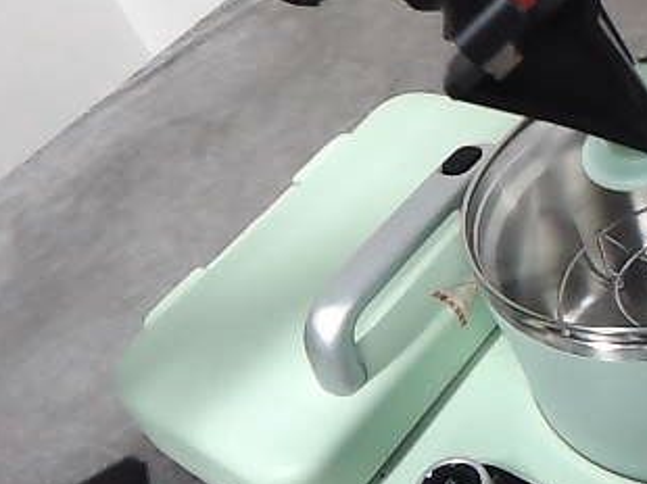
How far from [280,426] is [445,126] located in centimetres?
20.7

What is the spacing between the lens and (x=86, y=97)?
5.569 ft

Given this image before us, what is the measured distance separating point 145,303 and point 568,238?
1.292 ft

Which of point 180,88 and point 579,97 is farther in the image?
point 180,88

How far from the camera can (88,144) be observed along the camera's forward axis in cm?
93.0

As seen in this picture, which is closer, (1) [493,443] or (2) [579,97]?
(2) [579,97]

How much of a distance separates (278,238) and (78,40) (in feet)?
4.104

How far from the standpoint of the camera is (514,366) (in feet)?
1.393

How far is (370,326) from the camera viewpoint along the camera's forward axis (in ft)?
1.350

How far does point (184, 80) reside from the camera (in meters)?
0.951

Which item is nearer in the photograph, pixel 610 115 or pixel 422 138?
pixel 610 115

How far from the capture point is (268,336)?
0.461 metres

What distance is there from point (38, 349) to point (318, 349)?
36.3 cm

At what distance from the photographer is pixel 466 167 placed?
0.437 m

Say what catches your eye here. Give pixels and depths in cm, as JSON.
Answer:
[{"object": "tiny orange-brown emblem", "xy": [453, 307], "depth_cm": 43.0}]

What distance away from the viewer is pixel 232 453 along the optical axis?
1.380 ft

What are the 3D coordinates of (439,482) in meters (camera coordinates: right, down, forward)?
(0.046, 0.097, 0.374)

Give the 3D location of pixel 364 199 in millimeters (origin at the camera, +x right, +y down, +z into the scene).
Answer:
(22, -23, 514)
